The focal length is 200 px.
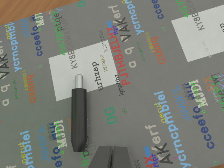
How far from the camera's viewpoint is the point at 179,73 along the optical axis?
0.463 ft

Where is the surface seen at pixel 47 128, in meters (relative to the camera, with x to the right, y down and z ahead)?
(-0.045, 0.031, 0.145)

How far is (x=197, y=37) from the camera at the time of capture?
0.146 m

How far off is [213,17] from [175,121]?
0.083 metres

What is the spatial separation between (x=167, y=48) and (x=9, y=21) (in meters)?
0.166

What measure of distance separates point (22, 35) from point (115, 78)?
0.282 feet

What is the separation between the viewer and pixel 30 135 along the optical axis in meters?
0.146

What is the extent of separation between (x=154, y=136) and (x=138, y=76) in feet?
0.139

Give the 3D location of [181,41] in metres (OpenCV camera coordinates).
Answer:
(0.051, -0.031, 0.147)

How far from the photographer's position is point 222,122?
128 millimetres

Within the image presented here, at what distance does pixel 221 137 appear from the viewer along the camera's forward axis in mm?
126

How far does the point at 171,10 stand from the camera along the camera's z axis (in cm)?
15.5

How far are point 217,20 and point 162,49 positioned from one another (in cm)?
4.6

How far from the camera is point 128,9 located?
0.529 ft

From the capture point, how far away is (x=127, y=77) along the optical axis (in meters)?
0.146

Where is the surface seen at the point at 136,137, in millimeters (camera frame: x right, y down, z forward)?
(16, 35, 134)

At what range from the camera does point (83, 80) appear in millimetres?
151
